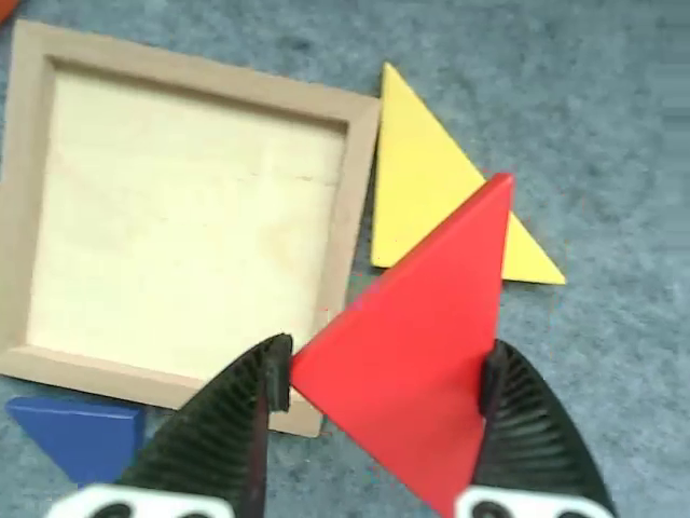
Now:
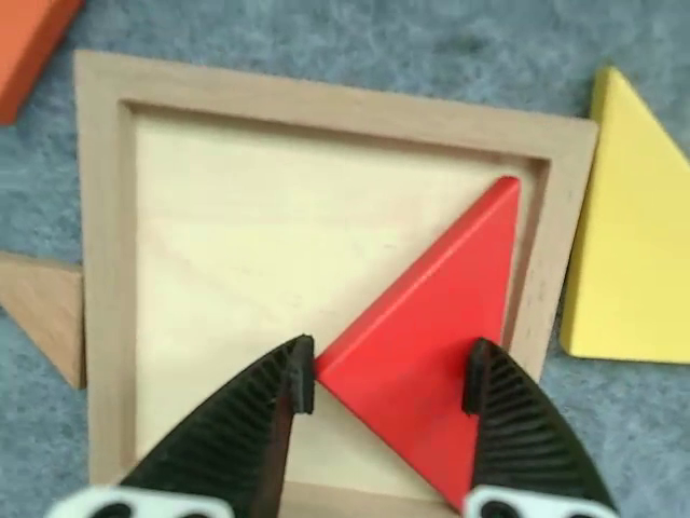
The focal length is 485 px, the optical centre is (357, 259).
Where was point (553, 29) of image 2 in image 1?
[356, 39]
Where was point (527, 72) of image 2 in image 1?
[338, 66]
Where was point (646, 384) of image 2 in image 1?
hidden
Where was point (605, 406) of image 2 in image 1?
hidden
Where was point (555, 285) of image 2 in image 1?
[355, 212]
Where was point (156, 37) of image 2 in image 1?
[79, 20]
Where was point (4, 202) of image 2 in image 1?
out of view
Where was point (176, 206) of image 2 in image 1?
[78, 141]
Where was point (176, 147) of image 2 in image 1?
[83, 97]
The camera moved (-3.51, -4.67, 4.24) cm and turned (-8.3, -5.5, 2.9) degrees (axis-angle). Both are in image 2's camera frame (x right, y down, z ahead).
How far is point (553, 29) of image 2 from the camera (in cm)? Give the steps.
Same point in image 1: (356, 39)
Lens distortion: small
With the camera's turn undone = (356, 39) rotated by (8.3, 5.5, -2.9) degrees = (391, -54)
Parallax in x = 391 - 553 = -162 px
Pixels from centre = 391 - 357 = 34 px
Depth = (focal length * move right - pixels from centre * move ahead) / parallax = (485 * (-3.51) - 34 * 4.24) / (-162) = (-1702.35 - 144.16) / (-162) = -1846.51 / (-162) = 11.4 cm
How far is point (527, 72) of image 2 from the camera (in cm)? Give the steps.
Same point in image 1: (338, 66)
Lens distortion: small
With the camera's turn undone = (338, 66) rotated by (8.3, 5.5, -2.9) degrees = (373, -21)
Parallax in x = 373 - 527 = -154 px
Pixels from centre = 373 - 357 = 16 px
Depth = (focal length * move right - pixels from centre * move ahead) / parallax = (485 * (-3.51) - 16 * 4.24) / (-154) = (-1702.35 - 67.84) / (-154) = -1770.19 / (-154) = 11.5 cm
